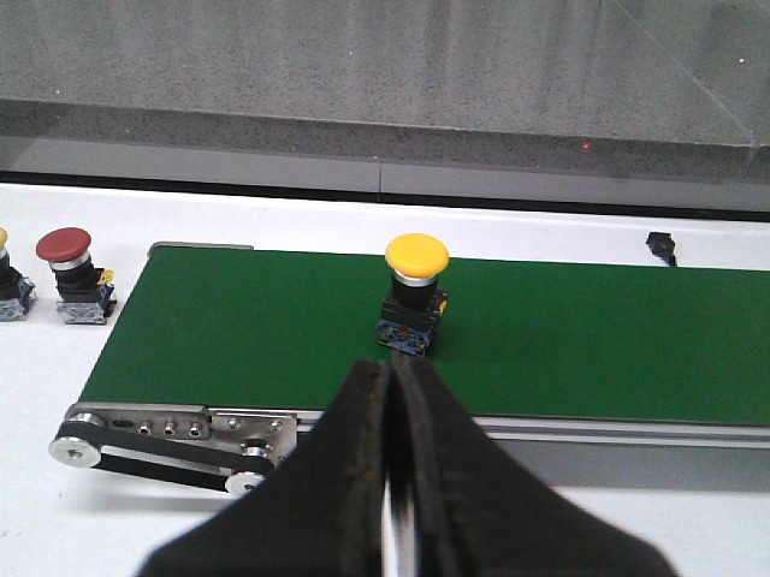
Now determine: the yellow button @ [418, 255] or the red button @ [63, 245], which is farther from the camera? red button
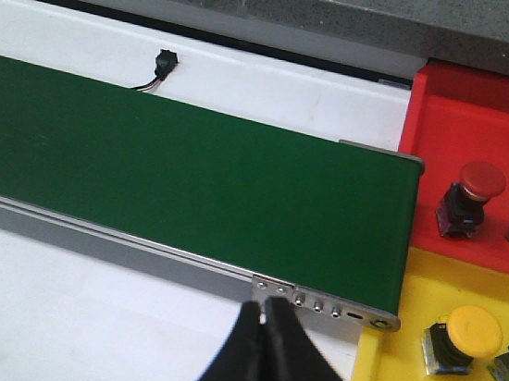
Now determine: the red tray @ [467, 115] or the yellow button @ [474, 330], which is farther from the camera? red tray
